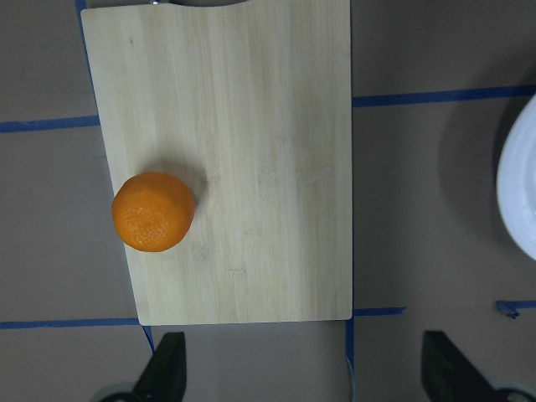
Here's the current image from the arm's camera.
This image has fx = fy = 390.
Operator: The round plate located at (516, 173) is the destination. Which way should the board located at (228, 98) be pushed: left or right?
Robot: right
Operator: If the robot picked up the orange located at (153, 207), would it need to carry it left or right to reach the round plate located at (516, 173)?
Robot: right
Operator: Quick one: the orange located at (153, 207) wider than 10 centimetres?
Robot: no
